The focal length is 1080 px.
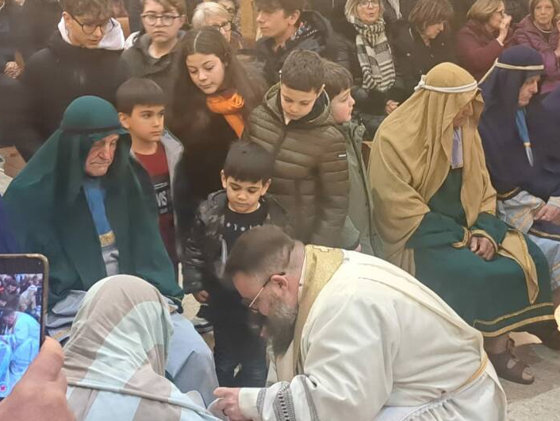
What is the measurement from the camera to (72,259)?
4.50m

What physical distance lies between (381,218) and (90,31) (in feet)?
5.93

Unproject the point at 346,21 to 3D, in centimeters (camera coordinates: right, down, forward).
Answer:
(47, -134, 762)

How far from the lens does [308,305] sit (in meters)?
3.36

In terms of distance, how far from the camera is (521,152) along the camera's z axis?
602 cm

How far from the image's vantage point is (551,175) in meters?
6.05

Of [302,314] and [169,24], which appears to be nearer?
[302,314]

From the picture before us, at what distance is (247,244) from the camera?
3363 millimetres

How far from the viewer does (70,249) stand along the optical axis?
4.50 m

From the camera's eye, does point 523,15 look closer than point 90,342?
No

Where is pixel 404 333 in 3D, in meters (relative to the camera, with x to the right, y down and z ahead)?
(0.38, 0.37, 3.28)

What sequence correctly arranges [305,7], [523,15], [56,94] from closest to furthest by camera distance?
[56,94] → [305,7] → [523,15]

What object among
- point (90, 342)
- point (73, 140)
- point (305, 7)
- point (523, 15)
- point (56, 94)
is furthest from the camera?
point (523, 15)

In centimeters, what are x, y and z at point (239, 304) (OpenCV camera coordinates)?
(-19, 43, 499)

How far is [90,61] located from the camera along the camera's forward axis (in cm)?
563

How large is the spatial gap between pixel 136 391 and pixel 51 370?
1285 millimetres

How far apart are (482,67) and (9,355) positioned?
555cm

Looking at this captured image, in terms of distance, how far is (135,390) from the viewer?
299cm

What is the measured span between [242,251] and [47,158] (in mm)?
1474

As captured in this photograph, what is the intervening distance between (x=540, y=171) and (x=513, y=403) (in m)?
1.42

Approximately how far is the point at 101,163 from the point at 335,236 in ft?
4.16

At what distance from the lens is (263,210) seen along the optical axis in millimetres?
4888

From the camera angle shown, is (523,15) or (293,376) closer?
(293,376)
